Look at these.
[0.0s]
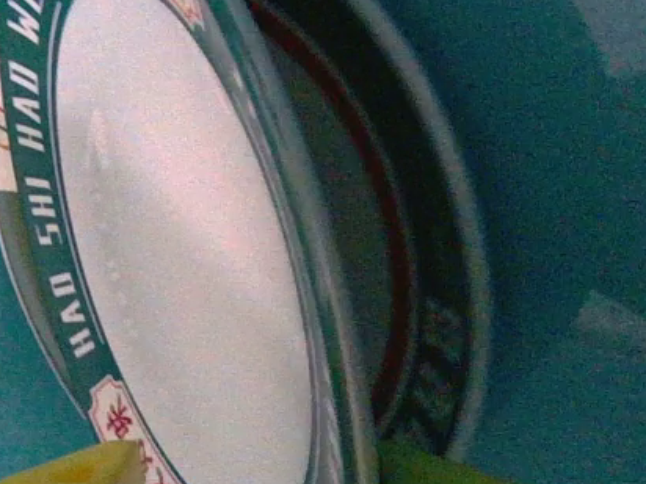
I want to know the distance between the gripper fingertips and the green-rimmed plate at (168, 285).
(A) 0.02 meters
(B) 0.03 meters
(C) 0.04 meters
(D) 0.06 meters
(D) 0.06 meters
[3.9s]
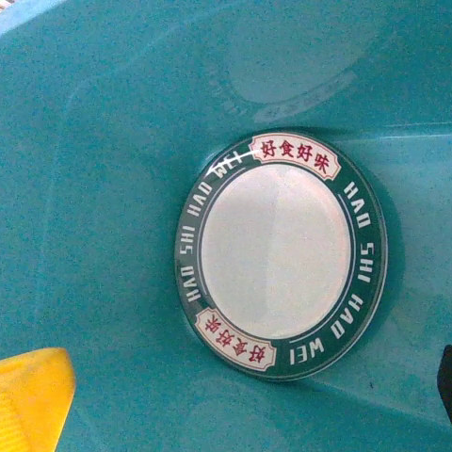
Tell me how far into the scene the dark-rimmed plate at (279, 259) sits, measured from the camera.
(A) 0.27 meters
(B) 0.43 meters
(A) 0.27 meters
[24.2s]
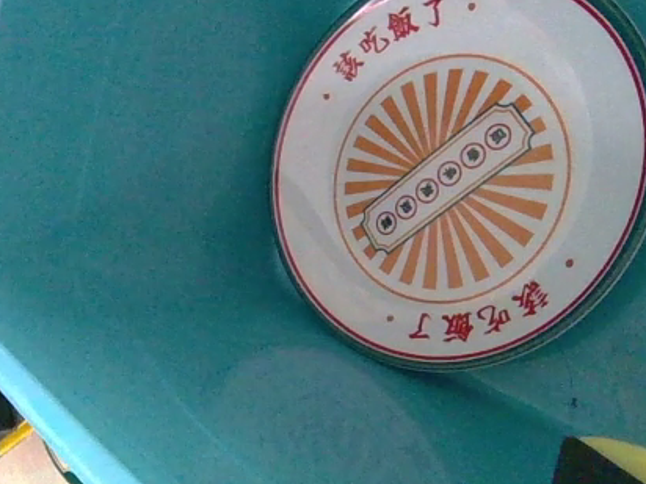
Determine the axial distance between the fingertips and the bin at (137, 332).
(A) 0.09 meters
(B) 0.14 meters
(B) 0.14 meters
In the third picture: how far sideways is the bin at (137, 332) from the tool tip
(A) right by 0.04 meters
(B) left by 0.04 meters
(B) left by 0.04 meters
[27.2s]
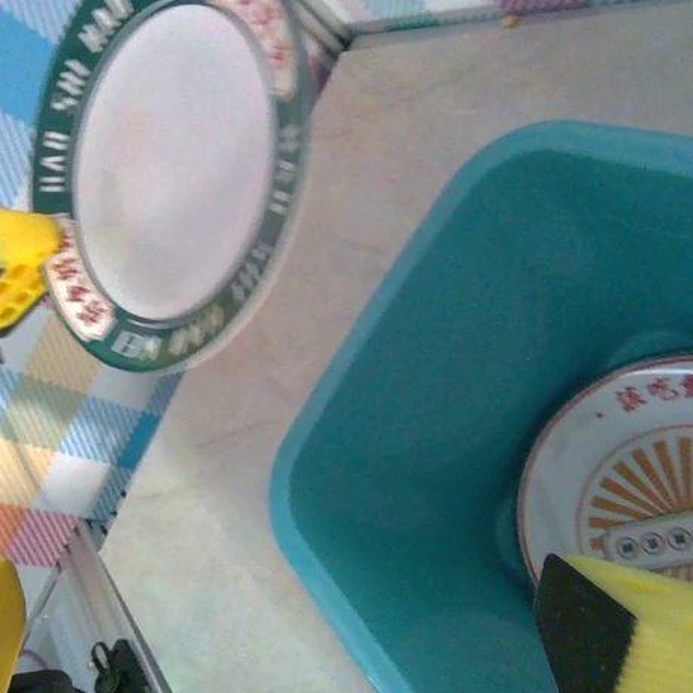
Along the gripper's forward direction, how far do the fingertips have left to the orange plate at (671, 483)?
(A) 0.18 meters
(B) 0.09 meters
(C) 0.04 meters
(A) 0.18 meters
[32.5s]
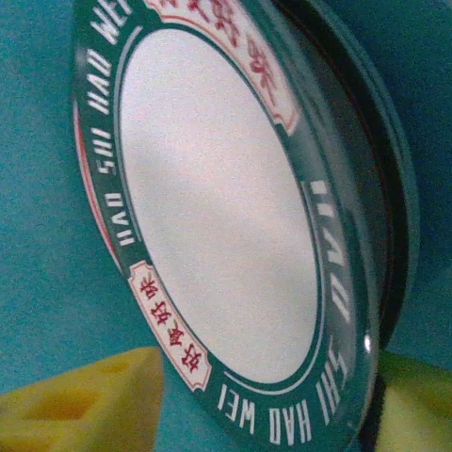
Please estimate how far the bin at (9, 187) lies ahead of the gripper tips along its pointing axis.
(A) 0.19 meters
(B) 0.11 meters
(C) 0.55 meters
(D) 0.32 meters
(B) 0.11 meters
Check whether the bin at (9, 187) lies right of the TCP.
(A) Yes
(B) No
(B) No
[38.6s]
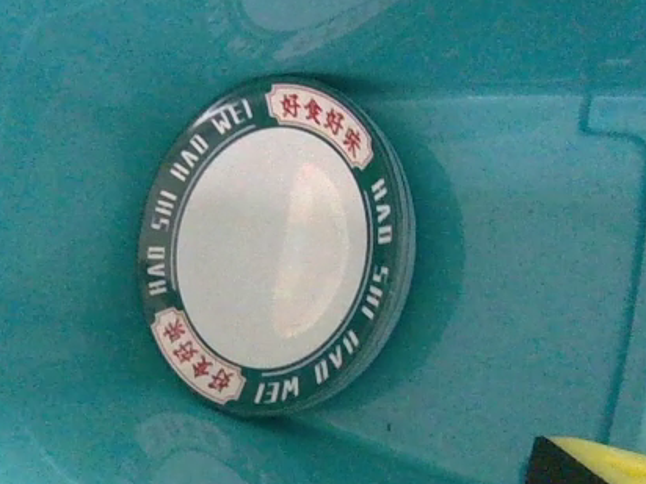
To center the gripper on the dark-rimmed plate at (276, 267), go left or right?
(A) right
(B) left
(A) right
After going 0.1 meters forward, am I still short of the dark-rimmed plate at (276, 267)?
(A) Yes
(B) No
(A) Yes
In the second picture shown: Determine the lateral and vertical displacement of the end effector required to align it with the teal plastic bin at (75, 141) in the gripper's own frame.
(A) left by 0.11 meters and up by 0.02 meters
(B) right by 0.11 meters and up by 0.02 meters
(A) left by 0.11 meters and up by 0.02 meters
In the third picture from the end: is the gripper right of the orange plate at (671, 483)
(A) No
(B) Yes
(A) No
